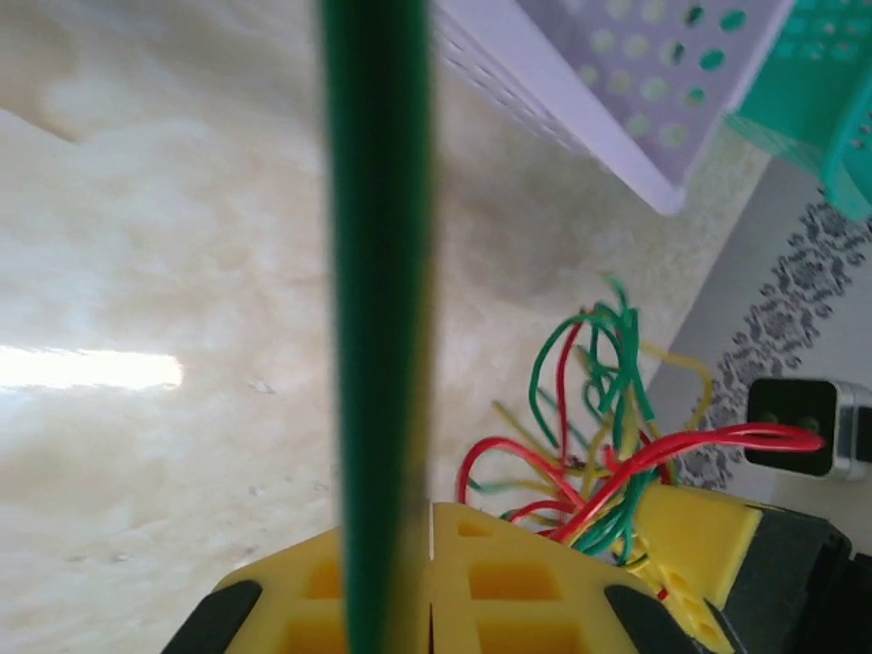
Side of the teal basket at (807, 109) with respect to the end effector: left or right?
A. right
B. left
A
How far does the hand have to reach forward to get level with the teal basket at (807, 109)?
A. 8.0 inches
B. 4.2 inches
A
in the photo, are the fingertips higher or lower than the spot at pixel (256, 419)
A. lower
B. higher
A
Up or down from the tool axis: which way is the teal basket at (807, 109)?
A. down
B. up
B
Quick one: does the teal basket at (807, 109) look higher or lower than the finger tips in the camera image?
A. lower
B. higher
B
